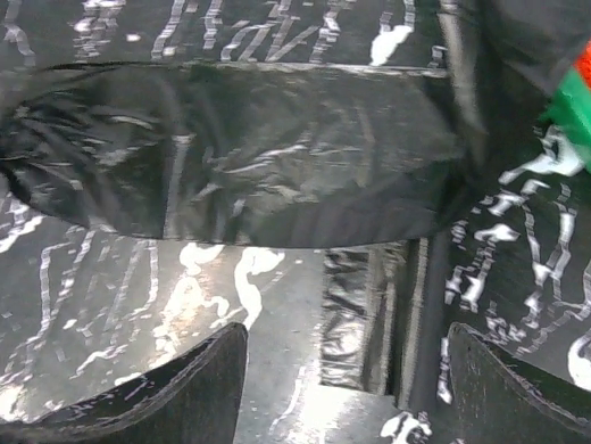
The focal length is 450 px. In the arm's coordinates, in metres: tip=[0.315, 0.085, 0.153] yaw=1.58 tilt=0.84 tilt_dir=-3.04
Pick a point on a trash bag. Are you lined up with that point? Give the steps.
Trash bag: pixel (139, 125)
Spot straight below the gripper: (374, 299)
Gap right in the picture ~ -0.159 m
Gap up in the picture ~ 0.117 m
Picture right, in the arm's axes = (cos(yaw), sin(yaw)) = (cos(1.58), sin(1.58)) = (-0.009, 1.000)
Picture up, in the arm's axes = (-sin(yaw), cos(yaw)) = (-1.000, -0.009)
Move = gap right * picture right + gap up * picture up = -0.159 * (-0.009, 1.000) + 0.117 * (-1.000, -0.009) = (-0.116, -0.160) m
Target = tip + move = (0.315, 0.085) + (-0.116, -0.160) = (0.199, -0.075) m
Length of the move = sqrt((-0.116)**2 + (-0.160)**2) = 0.198 m
Lined up (within 0.02 m)? 0.198 >= 0.02, so no
